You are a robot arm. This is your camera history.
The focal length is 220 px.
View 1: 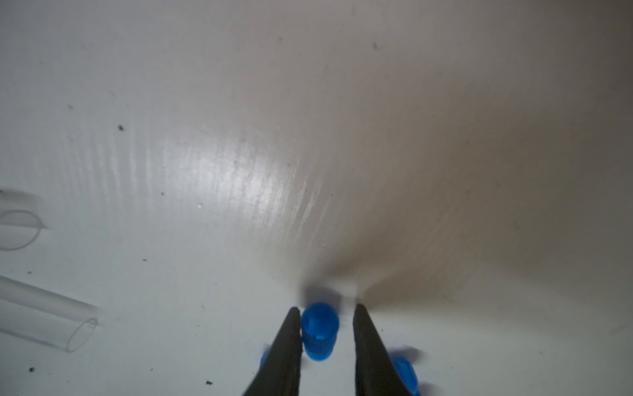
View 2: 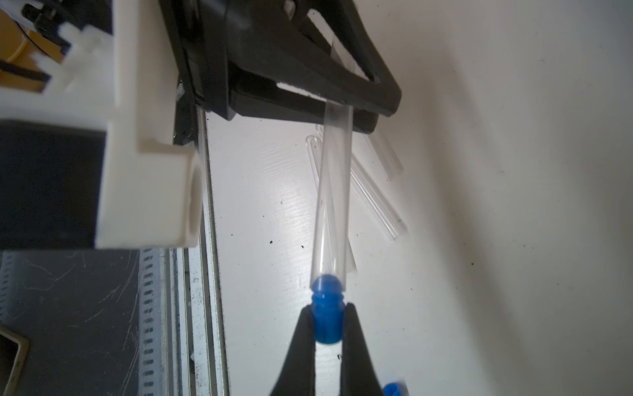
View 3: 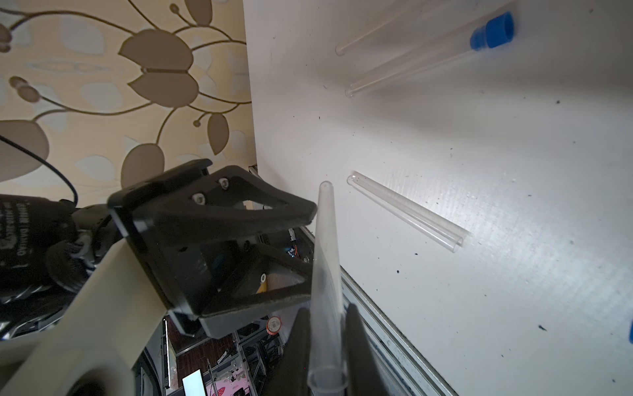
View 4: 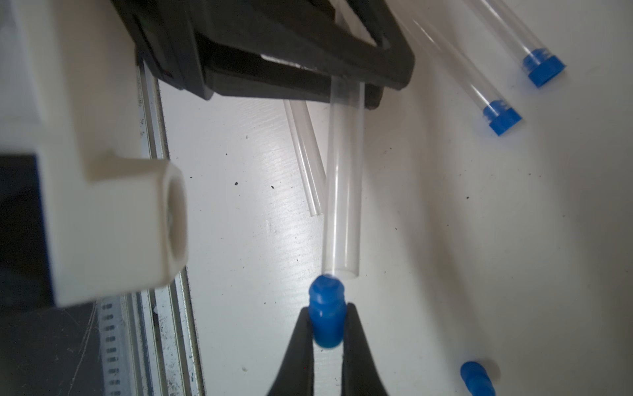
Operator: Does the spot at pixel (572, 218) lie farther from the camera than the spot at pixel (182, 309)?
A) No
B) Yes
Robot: A
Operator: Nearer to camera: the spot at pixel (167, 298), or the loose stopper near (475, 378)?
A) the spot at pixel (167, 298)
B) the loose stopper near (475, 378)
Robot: B
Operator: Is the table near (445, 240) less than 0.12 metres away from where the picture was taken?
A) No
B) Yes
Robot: A
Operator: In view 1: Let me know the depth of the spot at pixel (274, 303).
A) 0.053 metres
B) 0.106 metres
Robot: B
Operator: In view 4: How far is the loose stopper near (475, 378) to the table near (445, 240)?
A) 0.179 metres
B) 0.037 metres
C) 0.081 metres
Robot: C
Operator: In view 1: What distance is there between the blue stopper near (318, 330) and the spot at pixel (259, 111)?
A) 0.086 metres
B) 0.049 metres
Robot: A
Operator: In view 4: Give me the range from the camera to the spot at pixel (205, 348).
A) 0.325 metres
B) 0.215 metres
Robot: B
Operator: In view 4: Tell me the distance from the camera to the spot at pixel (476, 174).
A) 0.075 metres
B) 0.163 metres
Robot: B
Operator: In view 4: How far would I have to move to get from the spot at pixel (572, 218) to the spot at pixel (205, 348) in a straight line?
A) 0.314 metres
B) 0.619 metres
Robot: A
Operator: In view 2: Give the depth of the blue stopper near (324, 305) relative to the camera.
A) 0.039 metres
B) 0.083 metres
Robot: B
